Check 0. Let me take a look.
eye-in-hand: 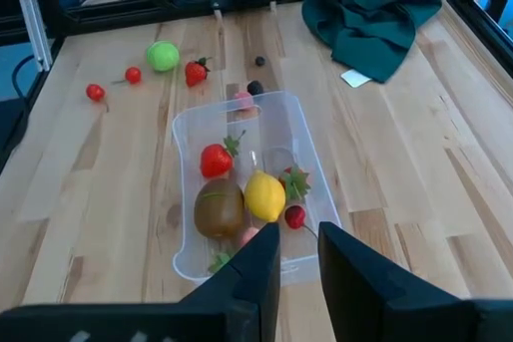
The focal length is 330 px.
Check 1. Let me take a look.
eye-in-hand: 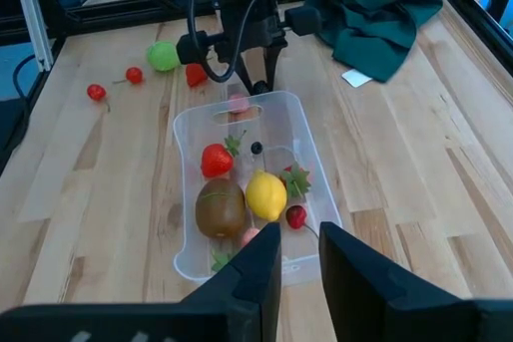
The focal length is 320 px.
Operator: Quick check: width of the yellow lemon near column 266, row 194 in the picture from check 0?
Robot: Looks like 1.8 inches.
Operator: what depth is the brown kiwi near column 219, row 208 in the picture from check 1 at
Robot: The depth is 12.8 inches.
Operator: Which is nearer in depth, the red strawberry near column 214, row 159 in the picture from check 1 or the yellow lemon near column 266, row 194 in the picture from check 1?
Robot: The yellow lemon, I think.
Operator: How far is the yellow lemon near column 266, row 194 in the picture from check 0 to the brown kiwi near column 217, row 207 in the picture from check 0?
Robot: Roughly 2.1 inches.
